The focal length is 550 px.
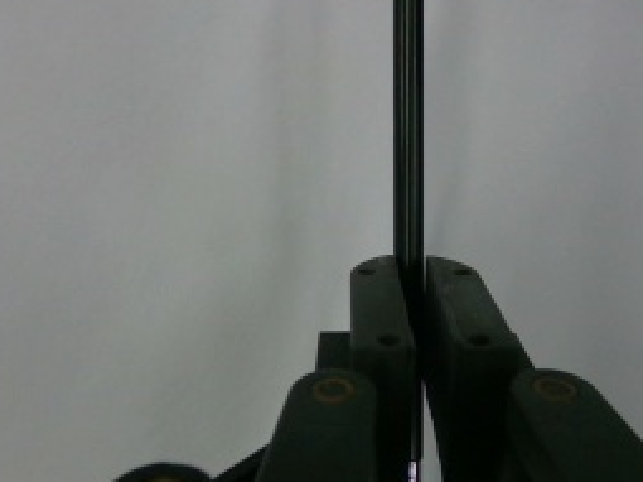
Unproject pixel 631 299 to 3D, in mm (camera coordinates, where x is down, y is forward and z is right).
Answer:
(16, 143, 85)

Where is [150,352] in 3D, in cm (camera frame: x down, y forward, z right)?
(2.9, 14.7, -4.5)

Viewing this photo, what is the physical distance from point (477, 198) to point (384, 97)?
3.7cm

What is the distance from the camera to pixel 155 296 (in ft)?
0.486

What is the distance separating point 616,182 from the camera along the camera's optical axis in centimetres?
14.5

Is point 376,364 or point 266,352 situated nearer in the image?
point 376,364

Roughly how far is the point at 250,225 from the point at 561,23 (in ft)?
0.333

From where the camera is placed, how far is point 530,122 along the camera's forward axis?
0.147 meters

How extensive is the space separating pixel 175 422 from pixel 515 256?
10.1cm

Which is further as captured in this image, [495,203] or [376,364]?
[495,203]

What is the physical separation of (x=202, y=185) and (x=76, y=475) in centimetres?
8.3

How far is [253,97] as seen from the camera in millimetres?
150

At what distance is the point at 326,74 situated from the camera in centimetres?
15.0

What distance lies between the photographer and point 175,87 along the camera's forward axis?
0.497 feet

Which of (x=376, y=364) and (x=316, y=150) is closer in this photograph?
(x=376, y=364)

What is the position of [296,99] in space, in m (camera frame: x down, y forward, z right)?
(-0.038, 0.150, -0.006)

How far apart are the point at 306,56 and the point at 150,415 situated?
0.104 m

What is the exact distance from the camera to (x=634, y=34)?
147 millimetres

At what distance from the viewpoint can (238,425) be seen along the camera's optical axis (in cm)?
14.5

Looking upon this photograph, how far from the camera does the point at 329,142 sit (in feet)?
0.488

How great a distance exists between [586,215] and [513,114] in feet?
0.112
